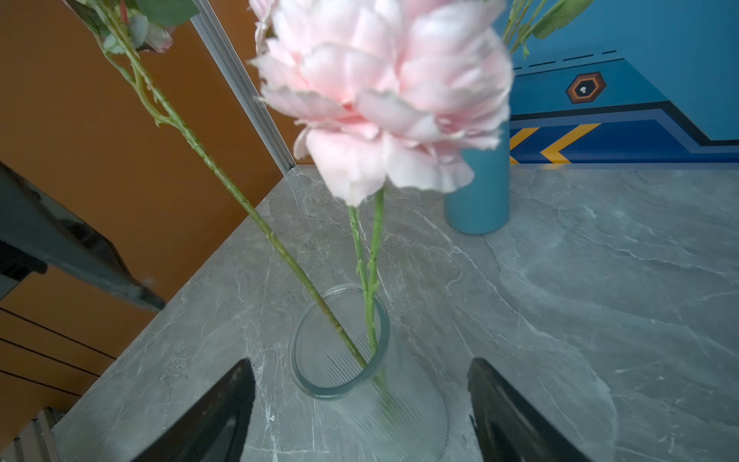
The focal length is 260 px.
fingertip-to-pink bloom at pixel 384,91 distance (centimetres) ... 8.6
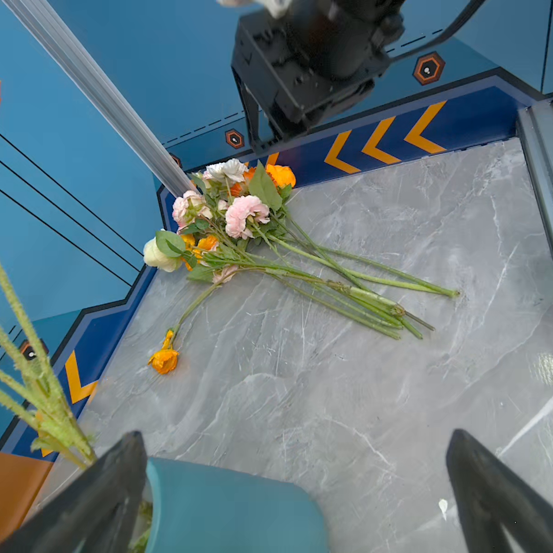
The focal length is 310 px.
fingertip-to-vase at pixel 231,508 distance (centimetres) ... 14.3
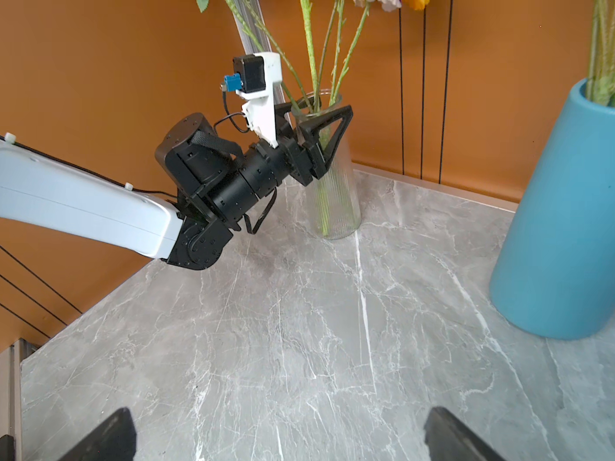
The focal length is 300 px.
fingertip-to-blue vase at pixel 597,205 distance (centimetres) ... 26.6
